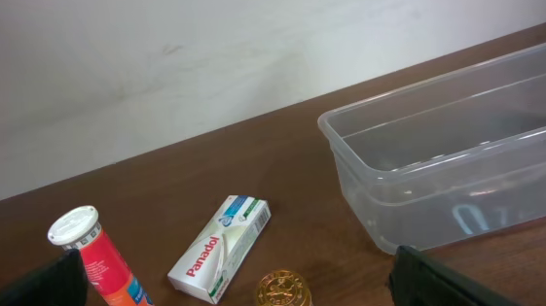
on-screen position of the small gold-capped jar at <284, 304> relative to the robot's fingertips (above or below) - below
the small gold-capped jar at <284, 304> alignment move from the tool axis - right by 1.1 in / down by 4.3 in
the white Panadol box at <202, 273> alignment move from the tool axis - left by 1.4 in / down by 6.0 in
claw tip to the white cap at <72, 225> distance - 6.0 in
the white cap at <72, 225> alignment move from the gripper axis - left by 4.2 in / down by 2.3 in
